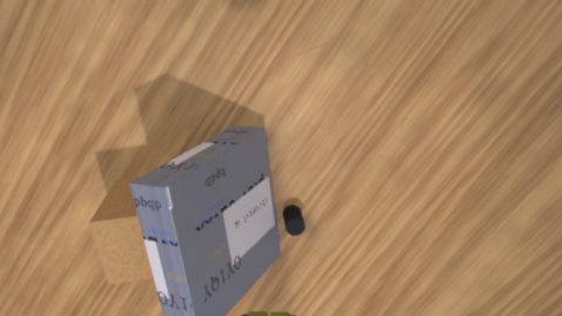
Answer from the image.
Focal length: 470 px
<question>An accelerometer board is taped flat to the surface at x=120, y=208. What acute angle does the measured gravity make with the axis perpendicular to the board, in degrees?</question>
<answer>~90 deg.</answer>
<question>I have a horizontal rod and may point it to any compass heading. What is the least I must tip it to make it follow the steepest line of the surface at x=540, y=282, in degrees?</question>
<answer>~0 deg.</answer>
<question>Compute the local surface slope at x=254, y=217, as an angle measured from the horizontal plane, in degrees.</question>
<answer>~57 deg.</answer>
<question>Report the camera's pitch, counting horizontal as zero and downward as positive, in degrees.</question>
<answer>~70 deg.</answer>
